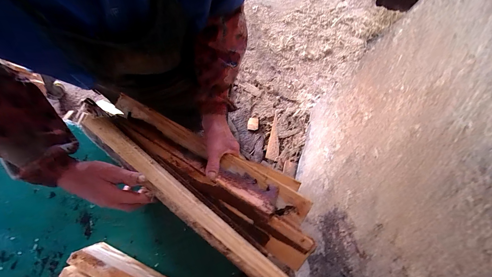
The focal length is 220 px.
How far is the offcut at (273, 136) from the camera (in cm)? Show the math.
Endpoints: (277, 110), (268, 160)
Real span ≈ 30.6 cm
Span in the image = sqrt((277 - 268)^2 + (160 - 110)^2) = 51 px
Distance from the camera = focal length * real span / span in the image = 220 * 30.6 / 51 = 132.0 cm
